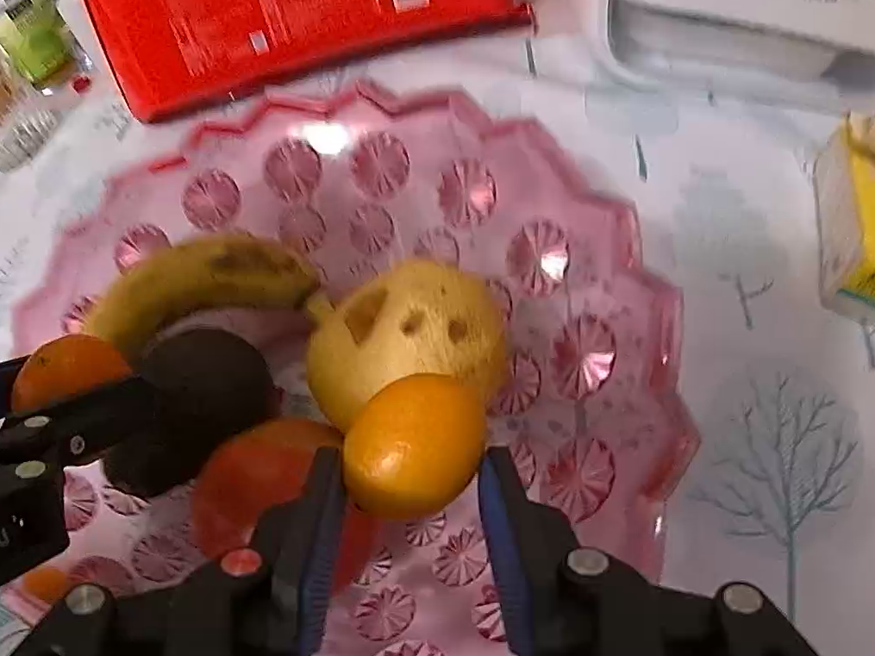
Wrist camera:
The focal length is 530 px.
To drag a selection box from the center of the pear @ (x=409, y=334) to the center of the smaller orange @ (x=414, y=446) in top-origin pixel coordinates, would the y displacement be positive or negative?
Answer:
positive
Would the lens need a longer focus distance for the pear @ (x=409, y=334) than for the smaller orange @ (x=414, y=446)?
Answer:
yes
